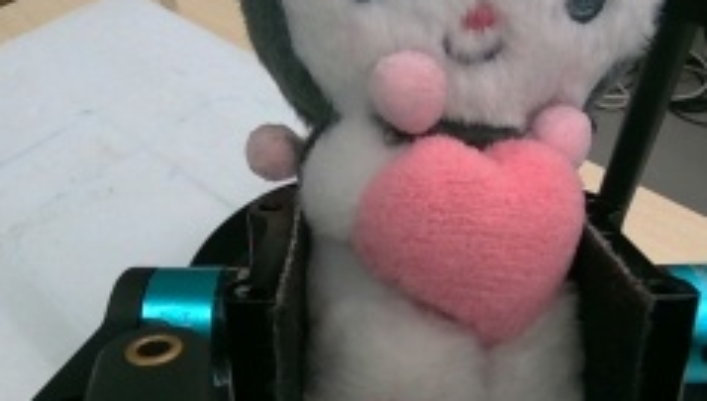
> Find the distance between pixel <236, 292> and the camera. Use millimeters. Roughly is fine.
approx. 78 mm
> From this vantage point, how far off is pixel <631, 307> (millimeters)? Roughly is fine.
approx. 76 mm
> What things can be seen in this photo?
A white and grey plush toy with a pink heart, a black gripper with shiny teal parts, a white sheet on a light wooden surface, and some cables in the background.
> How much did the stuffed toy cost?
The photo can't show its price.
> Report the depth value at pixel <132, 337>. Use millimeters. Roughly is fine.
approx. 70 mm
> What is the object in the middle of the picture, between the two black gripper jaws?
A plush toy
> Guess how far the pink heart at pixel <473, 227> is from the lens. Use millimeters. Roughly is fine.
approx. 77 mm
